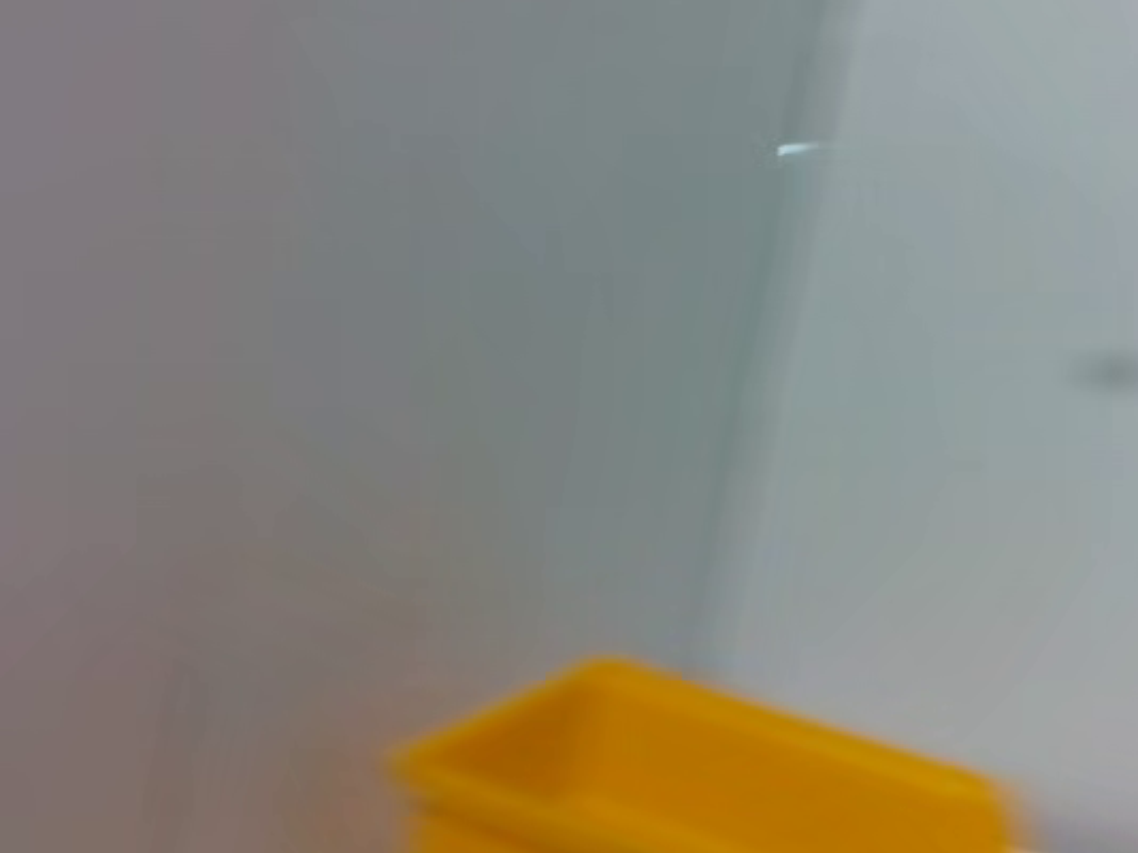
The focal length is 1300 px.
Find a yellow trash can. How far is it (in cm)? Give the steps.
Location: (702, 779)
Endpoints: (395, 773), (972, 773)
Size in pixels = 972 - 395 = 577 px
Actual size ≈ 21.3 cm
Distance = focal length × actual size / size in pixels = 1300 × 21.3 / 577 = 48.0 cm
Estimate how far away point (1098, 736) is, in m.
0.725
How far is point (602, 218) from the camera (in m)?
0.610
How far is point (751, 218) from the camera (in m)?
0.755
